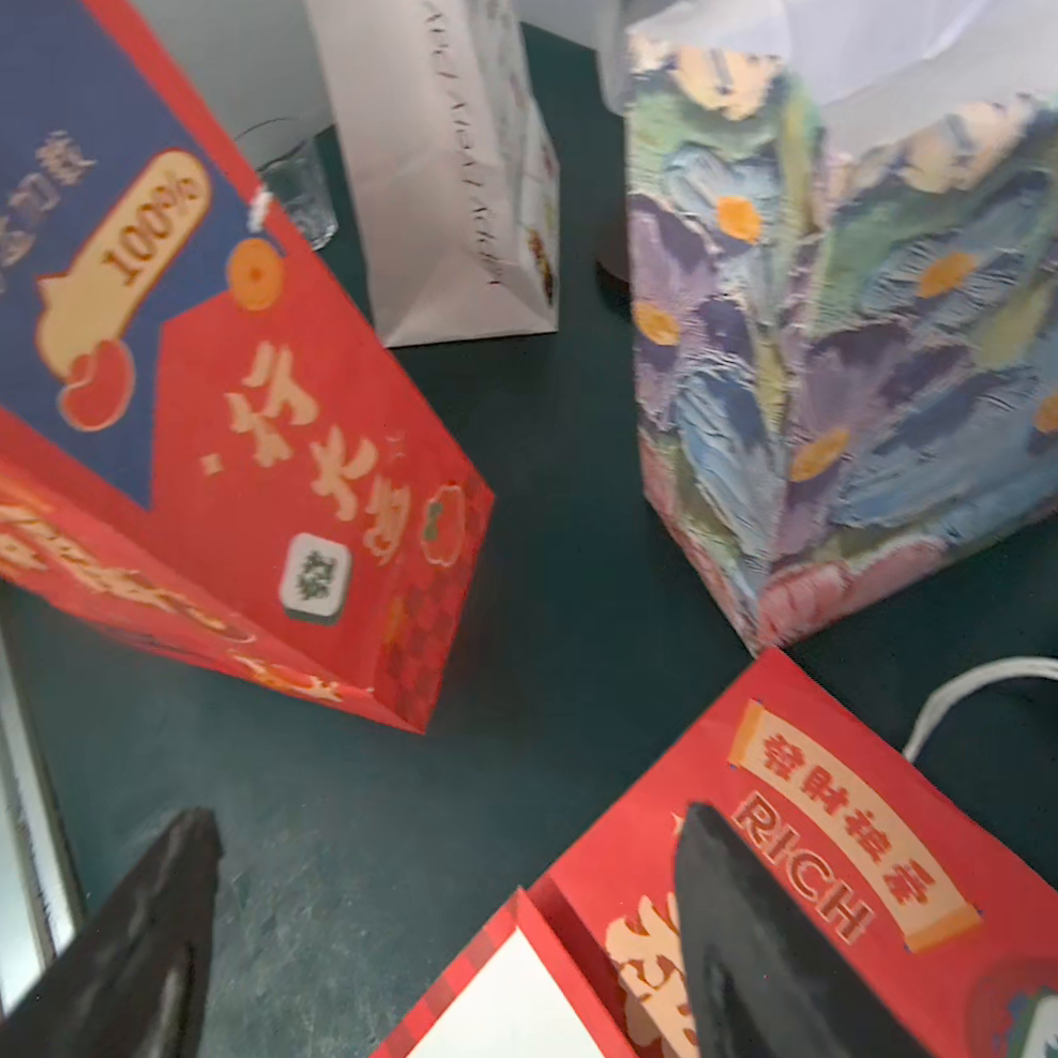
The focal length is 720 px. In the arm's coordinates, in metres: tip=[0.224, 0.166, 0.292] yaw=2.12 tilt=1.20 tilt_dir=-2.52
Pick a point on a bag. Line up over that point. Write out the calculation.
Bag: pixel (983, 156)
Spot straight below the gripper: (566, 1034)
Offset right in the picture ≈ 0.136 m
Offset up in the picture ≈ 0.145 m
Picture right, in the arm's axes = (cos(yaw), sin(yaw)) = (cos(2.12), sin(2.12)) = (-0.522, 0.853)
Picture up, in the arm's axes = (-sin(yaw), cos(yaw)) = (-0.853, -0.522)
Move = offset right · picture right + offset up · picture up = 0.136 · (-0.522, 0.853) + 0.145 · (-0.853, -0.522) = (-0.195, 0.040) m
New position = tip + move = (0.224, 0.166) + (-0.195, 0.040) = (0.029, 0.206) m
Distance to move = √((-0.195)² + 0.040²) = 0.199 m
Lined up already (within 0.02 m)? 0.199 ≥ 0.02, so no
